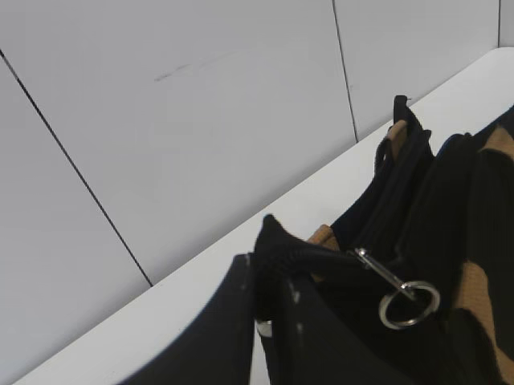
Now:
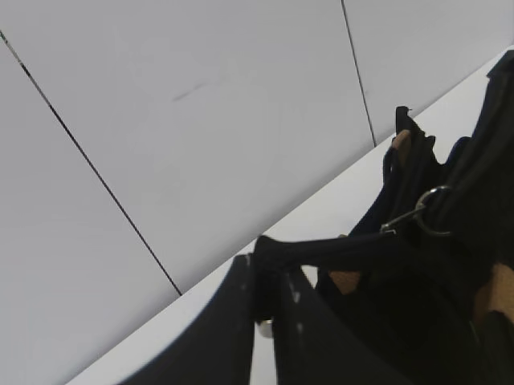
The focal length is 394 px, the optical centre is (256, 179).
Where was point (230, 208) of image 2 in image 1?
[207, 199]
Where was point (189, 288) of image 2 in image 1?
[160, 279]
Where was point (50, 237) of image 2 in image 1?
[13, 221]
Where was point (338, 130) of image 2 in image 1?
[321, 124]
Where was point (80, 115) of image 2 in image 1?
[50, 93]
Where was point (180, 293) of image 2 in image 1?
[151, 284]
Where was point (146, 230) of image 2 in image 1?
[118, 218]
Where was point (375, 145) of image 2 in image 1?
[357, 141]
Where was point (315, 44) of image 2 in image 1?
[302, 34]
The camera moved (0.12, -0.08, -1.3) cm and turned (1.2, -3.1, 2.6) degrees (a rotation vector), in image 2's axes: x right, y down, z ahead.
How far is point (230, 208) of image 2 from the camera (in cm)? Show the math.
In image 1: (207, 199)
Lens distortion: small
Without the rotation = (207, 199) rotated by (-1.2, 3.1, -2.6) degrees = (230, 209)
Parallax in y = 209 − 208 = 1 px, too small to triangulate
Depth by eye ≈ 47.4 cm
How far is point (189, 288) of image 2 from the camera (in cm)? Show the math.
In image 1: (160, 279)
Lens distortion: small
Without the rotation = (160, 279) rotated by (-1.2, 3.1, -2.6) degrees = (187, 290)
Parallax in x = 187 − 189 = -2 px, too small to triangulate
Depth by eye ≈ 47.2 cm
